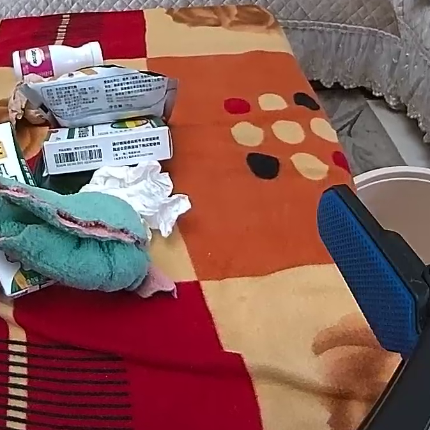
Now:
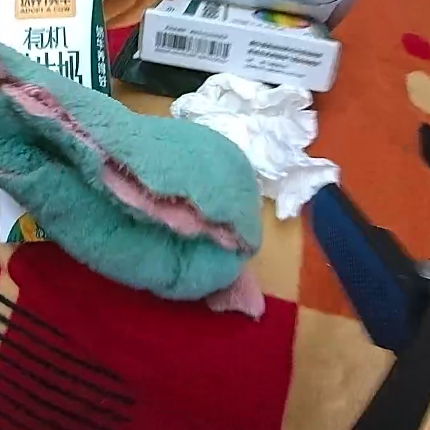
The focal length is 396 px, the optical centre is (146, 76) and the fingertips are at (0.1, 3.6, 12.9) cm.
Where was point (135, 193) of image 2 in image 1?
[74, 224]
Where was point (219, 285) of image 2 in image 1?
[138, 273]
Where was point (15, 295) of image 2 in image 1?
[24, 336]
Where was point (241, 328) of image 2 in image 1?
[168, 304]
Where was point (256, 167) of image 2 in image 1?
[138, 211]
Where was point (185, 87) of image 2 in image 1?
[81, 183]
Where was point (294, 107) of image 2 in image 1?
[152, 173]
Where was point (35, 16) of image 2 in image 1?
out of view
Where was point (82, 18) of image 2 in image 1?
[11, 156]
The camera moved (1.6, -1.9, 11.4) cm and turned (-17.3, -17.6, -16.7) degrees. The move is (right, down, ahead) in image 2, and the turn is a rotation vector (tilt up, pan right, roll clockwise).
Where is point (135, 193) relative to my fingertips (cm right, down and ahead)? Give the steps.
Match in image 1: (74, 224)
Lens distortion: too large to triangulate
Depth ~ 9.7 cm
Right of the camera = (x - centre x) * depth / focal length = (135 - 146) * 9.7 / 396 = -0.3 cm
Down from the camera = (y - centre y) * depth / focal length = (193 - 76) * 9.7 / 396 = 2.9 cm
From the fingertips = (right, down, depth) - fingertips = (-0.3, 2.9, 9.7) - (0.1, 3.6, 12.9) = (-0.4, -0.7, -3.2) cm
Would closing now pinch that exact spot? maybe
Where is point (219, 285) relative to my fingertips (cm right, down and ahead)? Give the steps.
Match in image 1: (138, 273)
Lens distortion: large, but it mostly cancels out here
With the camera's turn undone = (138, 273) rotated by (17.3, 17.6, 16.7) degrees = (220, 151)
Shift in y = 151 - 285 = -134 px
Pixels from centre = 151 - 76 = 75 px
Depth = (focal length * move down - pixels from centre * move ahead) / shift = (396 * (-1.9) - 75 * 11.4) / (-134) = (-752.4 - 855) / (-134) = -1607.4 / (-134) = 12.0 cm
Right of the camera ~ 2.5 cm
Down from the camera ~ 7.1 cm
From the fingertips = (right, down, depth) - fingertips = (2.5, 7.1, 12.0) - (0.1, 3.6, 12.9) = (2.4, 3.5, -0.9) cm
Would closing now pinch that exact spot? no
